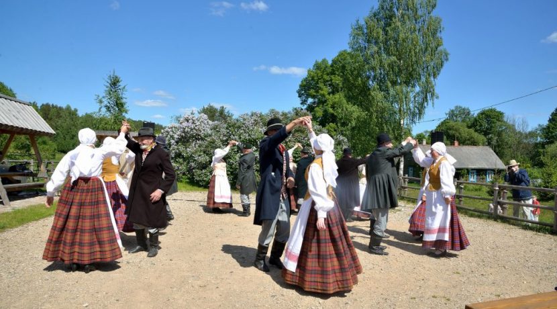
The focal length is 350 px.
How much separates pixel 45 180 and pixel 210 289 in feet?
40.1

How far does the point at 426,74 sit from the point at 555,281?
57.4ft

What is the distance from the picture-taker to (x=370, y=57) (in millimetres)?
20703

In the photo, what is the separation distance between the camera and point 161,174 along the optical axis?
532 cm

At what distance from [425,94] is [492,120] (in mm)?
46395

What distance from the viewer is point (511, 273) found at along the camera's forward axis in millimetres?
5262

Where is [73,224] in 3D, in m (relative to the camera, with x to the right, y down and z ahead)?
(-2.70, 0.92, 4.62)

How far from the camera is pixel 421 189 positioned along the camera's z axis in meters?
7.21

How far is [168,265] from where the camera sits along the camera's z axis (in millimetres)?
5172

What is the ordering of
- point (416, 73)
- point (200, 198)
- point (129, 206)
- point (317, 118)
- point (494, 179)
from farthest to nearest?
point (317, 118) > point (416, 73) > point (494, 179) > point (200, 198) > point (129, 206)

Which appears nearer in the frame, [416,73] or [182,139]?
[182,139]

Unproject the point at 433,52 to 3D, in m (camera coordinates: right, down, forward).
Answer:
(8.93, -5.87, 20.25)

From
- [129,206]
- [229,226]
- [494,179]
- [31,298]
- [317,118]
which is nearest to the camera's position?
[31,298]

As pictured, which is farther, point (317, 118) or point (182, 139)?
point (317, 118)

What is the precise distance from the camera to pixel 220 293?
13.7 ft

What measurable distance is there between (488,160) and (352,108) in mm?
28767

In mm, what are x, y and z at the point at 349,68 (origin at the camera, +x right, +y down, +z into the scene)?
(4575, -5520, 22453)

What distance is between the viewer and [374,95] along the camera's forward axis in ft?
66.5

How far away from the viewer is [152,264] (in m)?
5.18

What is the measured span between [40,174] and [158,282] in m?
10.5

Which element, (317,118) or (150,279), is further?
(317,118)

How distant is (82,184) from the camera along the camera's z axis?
4750 mm

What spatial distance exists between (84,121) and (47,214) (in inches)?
1755
